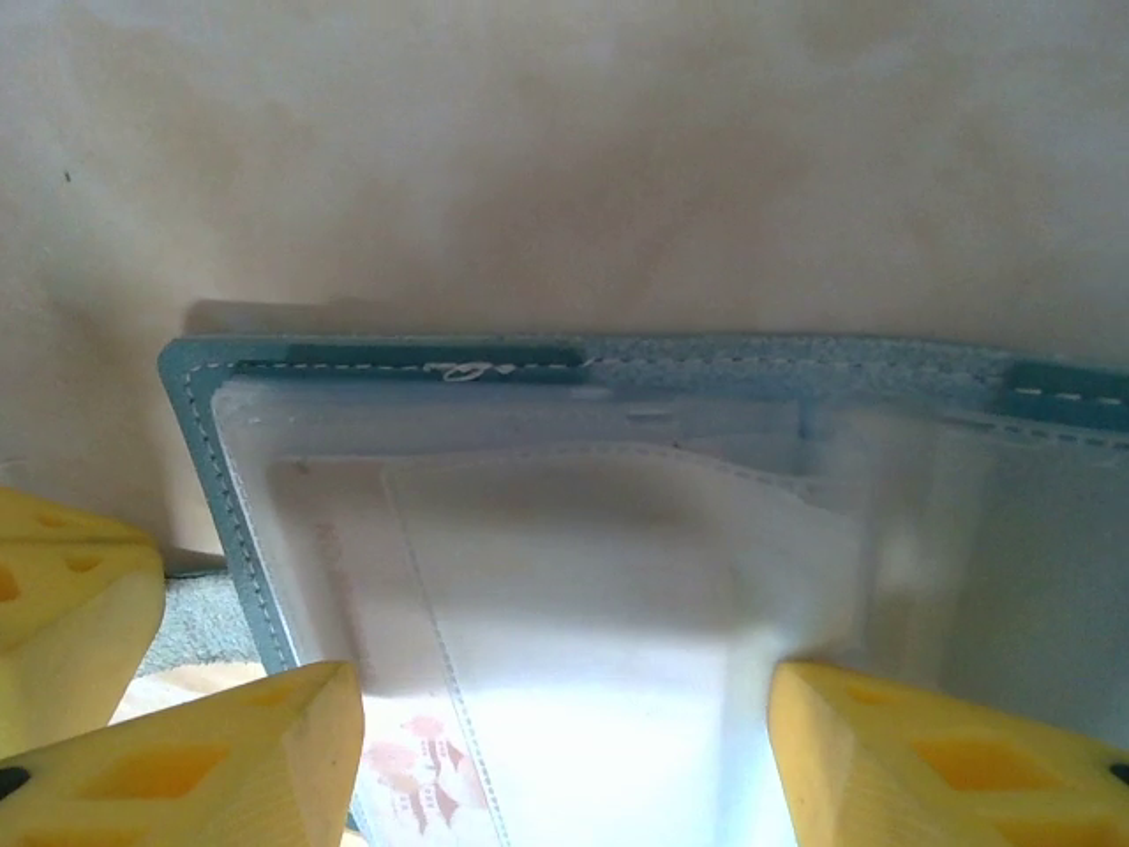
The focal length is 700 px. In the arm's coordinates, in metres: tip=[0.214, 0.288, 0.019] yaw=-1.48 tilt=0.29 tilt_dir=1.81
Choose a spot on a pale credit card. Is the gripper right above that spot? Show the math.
Pale credit card: pixel (583, 671)
Going straight down, the gripper lands at: (573, 680)
Error right in the picture ~ 0.001 m
Error up in the picture ~ 0.002 m
Picture right, in the arm's axes = (cos(yaw), sin(yaw)) = (cos(-1.48), sin(-1.48)) = (0.091, -0.996)
Picture up, in the arm's axes = (-sin(yaw), cos(yaw)) = (0.996, 0.091)
Move = error right * picture right + error up * picture up = 0.001 * (0.091, -0.996) + 0.002 * (0.996, 0.091) = (0.002, -0.001) m
Target = tip + move = (0.214, 0.288) + (0.002, -0.001) = (0.216, 0.287) m
Distance to move = sqrt(0.002**2 + (-0.001)**2) = 0.002 m
Lined up (within 0.02 m)? 0.002 < 0.02, so yes
